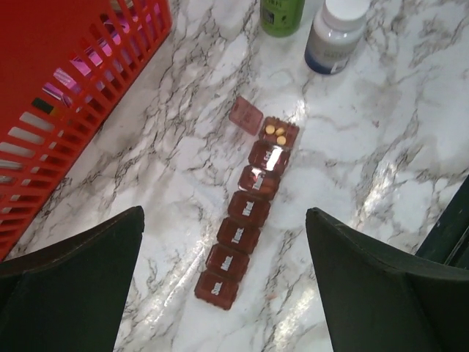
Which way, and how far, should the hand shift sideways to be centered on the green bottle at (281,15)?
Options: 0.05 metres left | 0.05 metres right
0.05 metres right
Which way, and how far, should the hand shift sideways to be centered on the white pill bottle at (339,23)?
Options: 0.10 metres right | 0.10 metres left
0.10 metres right
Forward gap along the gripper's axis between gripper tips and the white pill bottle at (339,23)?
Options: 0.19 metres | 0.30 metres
0.19 metres
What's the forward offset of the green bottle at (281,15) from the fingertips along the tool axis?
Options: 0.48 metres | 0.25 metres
0.25 metres
